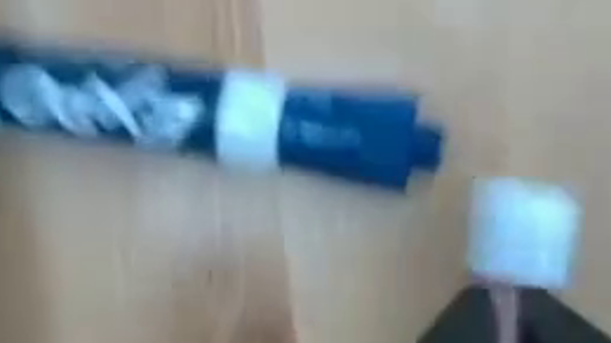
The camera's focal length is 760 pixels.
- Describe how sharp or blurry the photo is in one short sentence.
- The photo is quite blurry.
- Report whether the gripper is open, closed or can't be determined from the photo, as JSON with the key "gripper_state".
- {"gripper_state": "can't be determined"}
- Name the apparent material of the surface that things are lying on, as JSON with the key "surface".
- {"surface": "wood"}
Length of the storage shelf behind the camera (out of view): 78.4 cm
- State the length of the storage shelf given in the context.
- 78.4 cm
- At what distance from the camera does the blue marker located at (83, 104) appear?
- 139 mm
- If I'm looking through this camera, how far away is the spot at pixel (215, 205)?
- 152 mm
